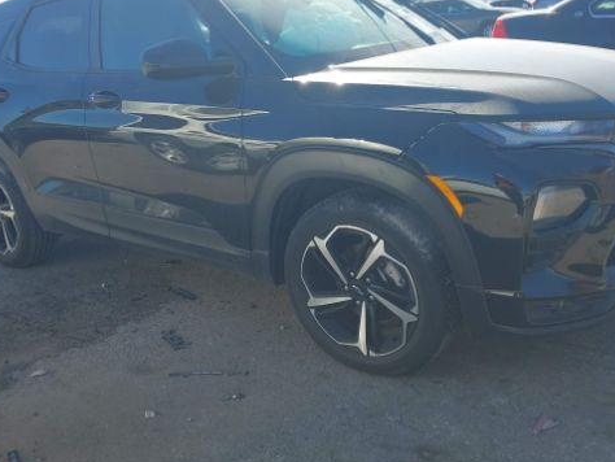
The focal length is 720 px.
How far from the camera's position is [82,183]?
160 inches

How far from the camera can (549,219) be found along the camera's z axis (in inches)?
99.4

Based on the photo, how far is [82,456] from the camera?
9.17 feet

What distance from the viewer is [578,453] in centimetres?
251

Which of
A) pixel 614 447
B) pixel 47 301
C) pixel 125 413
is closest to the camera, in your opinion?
pixel 614 447

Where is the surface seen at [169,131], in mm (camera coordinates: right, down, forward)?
(-657, -472, 3429)

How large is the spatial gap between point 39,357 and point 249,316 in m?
1.08

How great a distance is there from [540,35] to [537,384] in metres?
5.00

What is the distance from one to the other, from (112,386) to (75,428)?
1.11ft

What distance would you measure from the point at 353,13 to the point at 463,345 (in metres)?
1.77

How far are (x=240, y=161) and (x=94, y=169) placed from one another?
1143mm

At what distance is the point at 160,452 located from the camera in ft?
9.07

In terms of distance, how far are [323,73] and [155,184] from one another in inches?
42.6

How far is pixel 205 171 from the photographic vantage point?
3.34 metres

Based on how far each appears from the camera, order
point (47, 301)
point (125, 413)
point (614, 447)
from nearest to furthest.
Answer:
point (614, 447), point (125, 413), point (47, 301)

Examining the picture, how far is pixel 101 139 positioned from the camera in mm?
3787

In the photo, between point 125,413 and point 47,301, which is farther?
point 47,301

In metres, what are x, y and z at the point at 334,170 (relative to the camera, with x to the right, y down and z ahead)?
(0.11, -0.24, 2.89)

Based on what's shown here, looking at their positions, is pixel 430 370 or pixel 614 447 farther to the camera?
pixel 430 370

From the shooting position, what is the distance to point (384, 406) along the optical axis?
9.51 feet

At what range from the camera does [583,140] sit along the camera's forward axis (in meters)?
2.53

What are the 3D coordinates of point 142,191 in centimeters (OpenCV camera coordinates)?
(-85, -20, 372)
